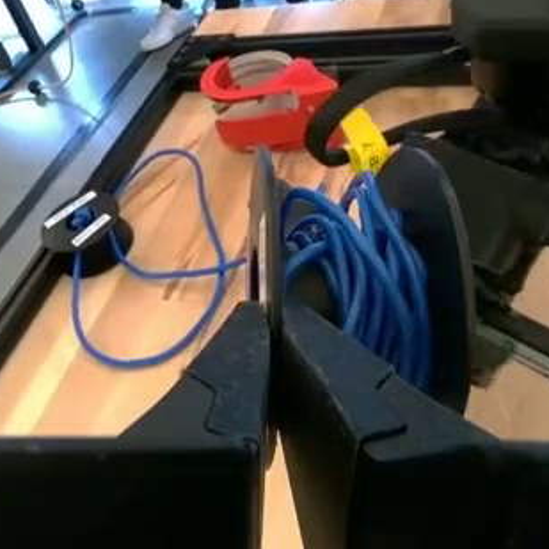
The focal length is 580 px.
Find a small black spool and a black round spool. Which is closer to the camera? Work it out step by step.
Small black spool: pixel (71, 237), depth: about 45.6 cm
Black round spool: pixel (439, 235), depth: about 12.7 cm
Depths: 12.7 < 45.6
Answer: black round spool
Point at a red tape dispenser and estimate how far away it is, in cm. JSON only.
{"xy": [265, 87], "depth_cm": 48.1}
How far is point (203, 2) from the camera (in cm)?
288.2
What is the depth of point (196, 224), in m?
0.476
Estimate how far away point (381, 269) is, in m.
0.125
